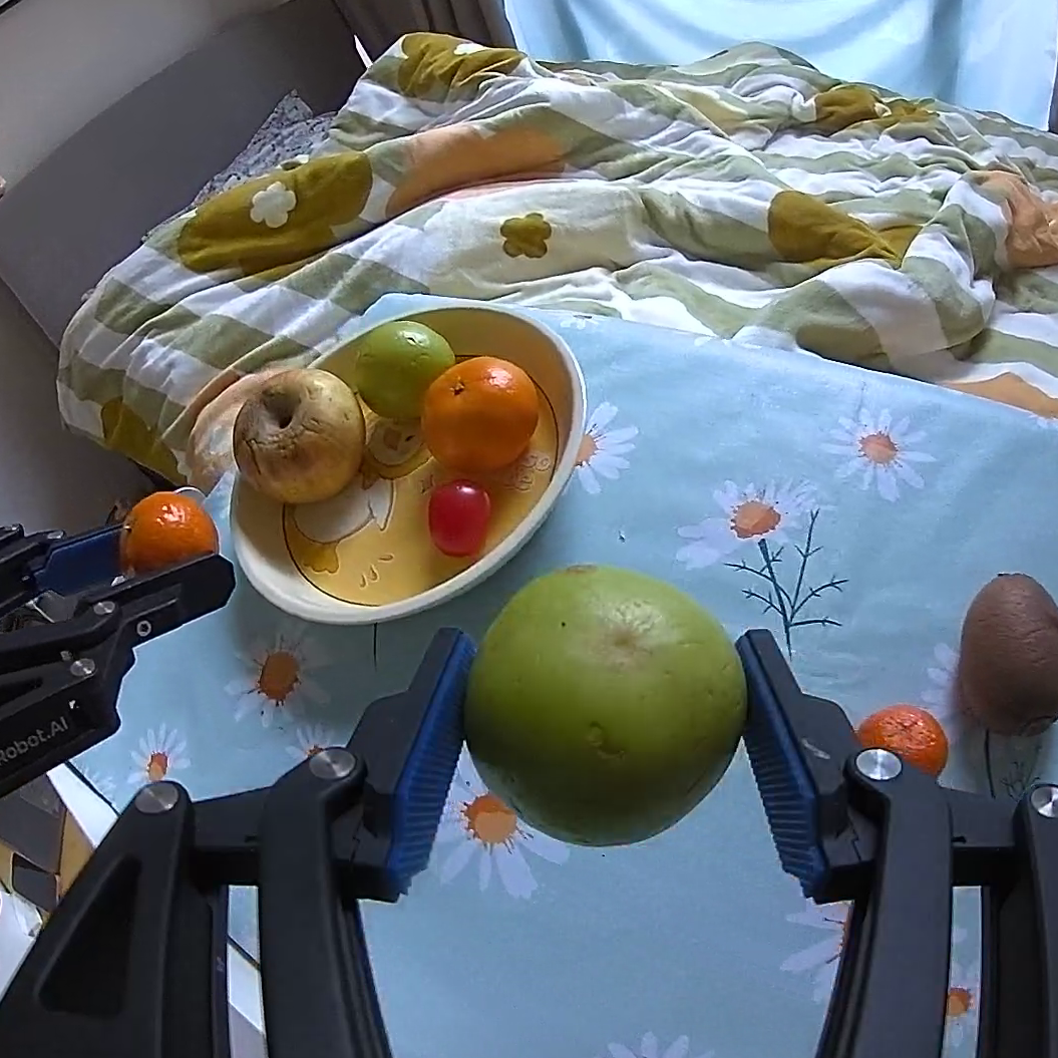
Q1. In the frame, is the kiwi to the right or to the left of the smooth round bowl at (477, 328)?
A1. right

Q2. With the cherry tomato at (460, 508) as the destination, does the kiwi travel closer to the camera or farther from the camera?
A2. farther

Q3. The cherry tomato at (460, 508) is where the kiwi has to end up. Which way does it move, left or right?
A3. left

Q4. Left or right: which way does the green apple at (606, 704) travel to reach the kiwi in this shot?
A4. right

Q5. Is the cherry tomato at (460, 508) too wide to fit in a gripper that opens to 1.7 cm? True or false?
A5. true

Q6. If the gripper picked up the smooth round bowl at (477, 328), would it bring it closer to the camera or farther from the camera to place it at the kiwi?
A6. closer

Q7. Which horizontal direction does the green apple take toward the fruit bowl at (349, 559) in this image, right or left?
A7. left

